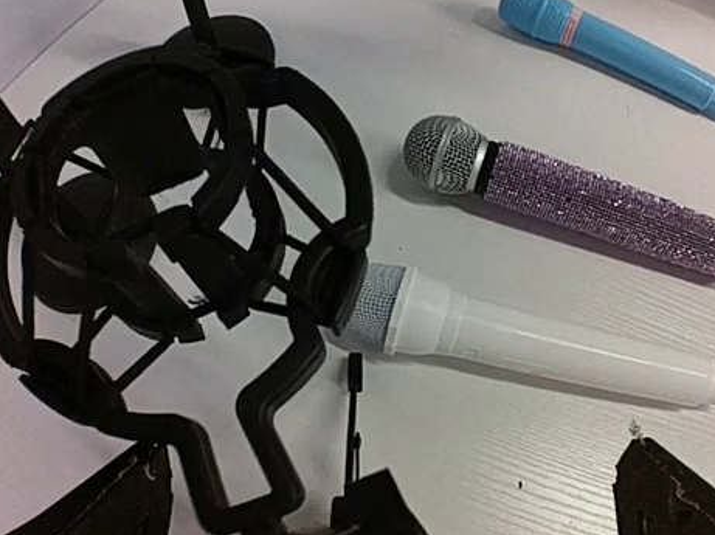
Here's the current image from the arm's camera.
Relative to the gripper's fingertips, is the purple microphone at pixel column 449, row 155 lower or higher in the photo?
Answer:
Higher
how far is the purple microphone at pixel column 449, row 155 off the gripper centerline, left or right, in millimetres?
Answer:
Right by 32 millimetres
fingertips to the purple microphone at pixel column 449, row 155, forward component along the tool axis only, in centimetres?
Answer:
24.0 centimetres
